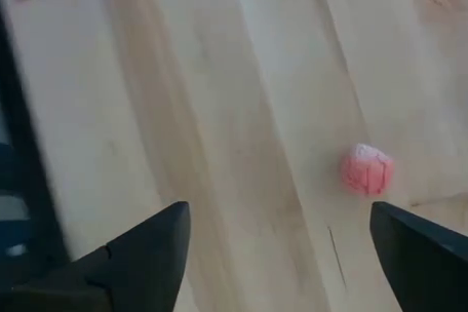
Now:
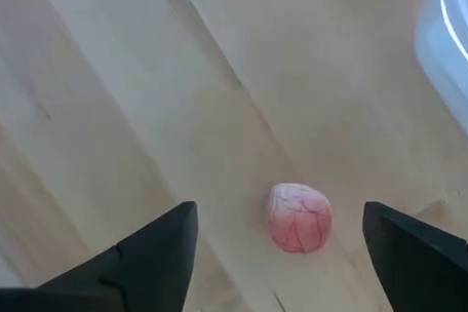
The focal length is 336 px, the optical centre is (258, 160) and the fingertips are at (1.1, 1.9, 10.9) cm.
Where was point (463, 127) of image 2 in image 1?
out of view
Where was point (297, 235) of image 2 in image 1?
[367, 176]
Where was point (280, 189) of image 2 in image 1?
[362, 145]
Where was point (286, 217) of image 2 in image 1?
[364, 161]
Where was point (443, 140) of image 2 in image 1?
out of view
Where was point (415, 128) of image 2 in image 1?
[465, 134]
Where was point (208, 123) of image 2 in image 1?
[318, 90]
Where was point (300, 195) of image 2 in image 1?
[376, 150]
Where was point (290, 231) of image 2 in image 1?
[363, 172]
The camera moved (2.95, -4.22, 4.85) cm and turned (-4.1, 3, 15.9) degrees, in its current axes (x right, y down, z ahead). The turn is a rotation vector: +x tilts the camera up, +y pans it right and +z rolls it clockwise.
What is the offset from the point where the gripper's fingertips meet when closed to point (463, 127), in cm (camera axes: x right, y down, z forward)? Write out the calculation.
In image 1: out of view, so can't triangulate
Estimated depth ≈ 12.7 cm
Right of the camera ≈ 7.9 cm
Down from the camera ≈ -1.3 cm
Offset = (right, down, depth) - fingertips = (7.9, -1.3, 12.7) - (1.1, 1.9, 10.9) = (6.8, -3.2, 1.8) cm
Between the fingers? no
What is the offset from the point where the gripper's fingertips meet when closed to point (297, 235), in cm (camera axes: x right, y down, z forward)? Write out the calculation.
In image 1: (367, 176)
Lens distortion: small
With the camera's turn undone = (367, 176) rotated by (4.1, -3, -15.9) degrees = (345, 125)
Parallax in y = 125 - 235 = -110 px
Pixels from centre = 125 - 160 = -35 px
Depth = (focal length × move down - pixels from centre × move ahead) / parallax = (336 × (-4.22) - (-35) × 4.85) / (-110) = (-1417.92 - (-169.75)) / (-110) = -1248.17 / (-110) = 11.3 cm
Right of the camera = (x - centre x) × depth / focal length = (297 - 258) × 11.3 / 336 = 1.3 cm
Down from the camera = (y - centre y) × depth / focal length = (235 - 160) × 11.3 / 336 = 2.5 cm
Offset = (right, down, depth) - fingertips = (1.3, 2.5, 11.3) - (1.1, 1.9, 10.9) = (0.2, 0.6, 0.4) cm
Between the fingers? yes
